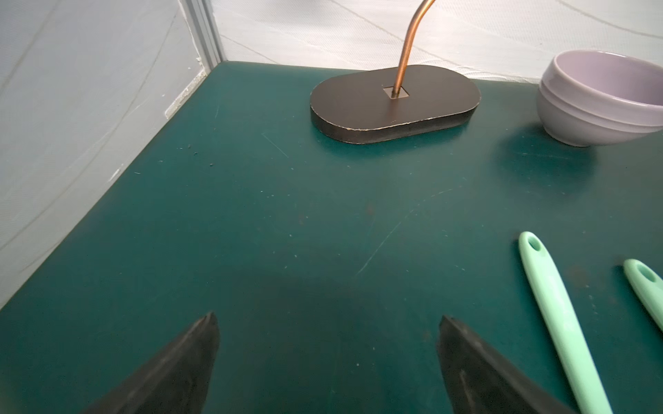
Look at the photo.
The purple bowl at x=599, y=97 is positioned to the gripper's right.
The straight-line distance between the gripper tips and the thin pole at x=408, y=42 is 26.8 centimeters.
In the end effector frame, the vertical misalignment between the approach axis and the purple bowl at x=599, y=97 is 7.2 centimeters up.
Along where the gripper points, the separation between its tips and the purple bowl at x=599, y=97 is 15.9 centimeters.
